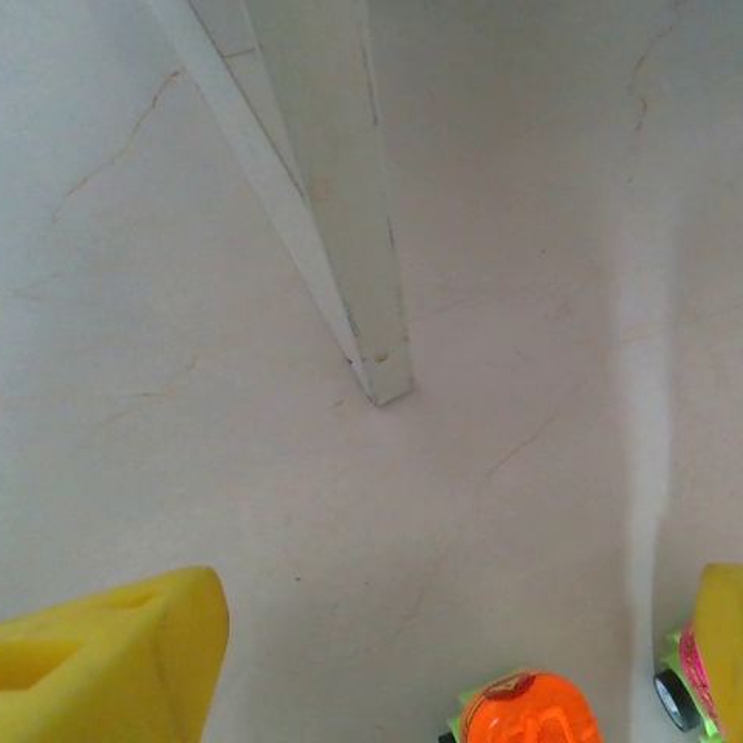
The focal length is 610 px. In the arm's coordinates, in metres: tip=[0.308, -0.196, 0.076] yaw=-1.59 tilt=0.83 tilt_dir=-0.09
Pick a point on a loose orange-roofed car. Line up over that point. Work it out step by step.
Loose orange-roofed car: at (522, 712)
Spot straight below the gripper: (441, 603)
Gap right in the image ~ 0.013 m
Gap up in the image ~ -0.020 m
Image right, in the arm's axes = (cos(yaw), sin(yaw)) = (cos(-1.59), sin(-1.59)) = (-0.019, -1.000)
Image up, in the arm's axes = (-sin(yaw), cos(yaw)) = (1.000, -0.019)
Move = gap right * image right + gap up * image up = 0.013 * (-0.019, -1.000) + (-0.020) * (1.000, -0.019) = (-0.020, -0.013) m
Target = tip + move = (0.308, -0.196) + (-0.020, -0.013) = (0.288, -0.209) m
Length of the move = sqrt((-0.020)**2 + (-0.013)**2) = 0.024 m
Already lined up (within 0.02 m)? 0.024 >= 0.02, so no
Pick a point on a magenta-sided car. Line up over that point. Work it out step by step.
Magenta-sided car: at (675, 694)
Spot straight below the gripper: (441, 603)
Gap right in the image ~ 0.052 m
Gap up in the image ~ -0.020 m
Image right, in the arm's axes = (cos(yaw), sin(yaw)) = (cos(-1.59), sin(-1.59)) = (-0.019, -1.000)
Image up, in the arm's axes = (-sin(yaw), cos(yaw)) = (1.000, -0.019)
Move = gap right * image right + gap up * image up = 0.052 * (-0.019, -1.000) + (-0.020) * (1.000, -0.019) = (-0.021, -0.052) m
Target = tip + move = (0.308, -0.196) + (-0.021, -0.052) = (0.287, -0.248) m
Length of the move = sqrt((-0.021)**2 + (-0.052)**2) = 0.056 m
Already lined up (within 0.02 m)? 0.056 >= 0.02, so no
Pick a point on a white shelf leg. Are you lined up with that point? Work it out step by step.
White shelf leg: at (364, 294)
Spot straight below the gripper: (441, 603)
Gap right in the image ~ -0.016 m
Gap up in the image ~ 0.050 m
Image right, in the arm's axes = (cos(yaw), sin(yaw)) = (cos(-1.59), sin(-1.59)) = (-0.019, -1.000)
Image up, in the arm's axes = (-sin(yaw), cos(yaw)) = (1.000, -0.019)
Move = gap right * image right + gap up * image up = -0.016 * (-0.019, -1.000) + 0.050 * (1.000, -0.019) = (0.050, 0.015) m
Target = tip + move = (0.308, -0.196) + (0.050, 0.015) = (0.358, -0.181) m
Length of the move = sqrt(0.050**2 + 0.015**2) = 0.052 m
Lined up (within 0.02 m)? 0.052 >= 0.02, so no
